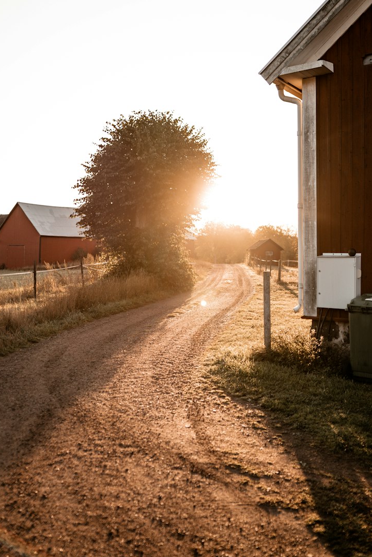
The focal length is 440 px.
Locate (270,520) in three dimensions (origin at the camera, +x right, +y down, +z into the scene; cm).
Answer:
(62, 174, 330)

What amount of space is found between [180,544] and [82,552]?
0.63 m

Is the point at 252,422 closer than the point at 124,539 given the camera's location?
No

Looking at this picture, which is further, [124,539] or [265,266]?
[265,266]

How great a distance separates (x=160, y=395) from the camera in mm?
6021

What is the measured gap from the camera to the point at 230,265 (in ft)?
164

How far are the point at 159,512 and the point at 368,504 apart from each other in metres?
1.58

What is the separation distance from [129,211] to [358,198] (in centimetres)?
1499

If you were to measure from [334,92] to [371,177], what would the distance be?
164 cm

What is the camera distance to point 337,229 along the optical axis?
23.9ft

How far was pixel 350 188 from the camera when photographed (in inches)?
279

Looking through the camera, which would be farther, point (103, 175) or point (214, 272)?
point (214, 272)

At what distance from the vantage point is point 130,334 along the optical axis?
9.96 metres

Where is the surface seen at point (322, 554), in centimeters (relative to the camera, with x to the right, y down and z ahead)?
(88, 176, 292)

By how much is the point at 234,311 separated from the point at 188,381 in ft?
22.2

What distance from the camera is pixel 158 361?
7.69 m

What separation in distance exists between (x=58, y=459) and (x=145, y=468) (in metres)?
0.84

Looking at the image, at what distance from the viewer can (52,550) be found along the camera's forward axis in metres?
3.02

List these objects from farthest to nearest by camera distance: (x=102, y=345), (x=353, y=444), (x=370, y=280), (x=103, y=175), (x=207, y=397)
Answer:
(x=103, y=175) → (x=102, y=345) → (x=370, y=280) → (x=207, y=397) → (x=353, y=444)

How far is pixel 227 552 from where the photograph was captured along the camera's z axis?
117 inches

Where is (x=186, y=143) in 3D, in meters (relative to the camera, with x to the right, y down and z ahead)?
(0.05, -6.68, 21.28)

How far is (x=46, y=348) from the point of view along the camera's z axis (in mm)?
8732

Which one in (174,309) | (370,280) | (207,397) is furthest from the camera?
(174,309)
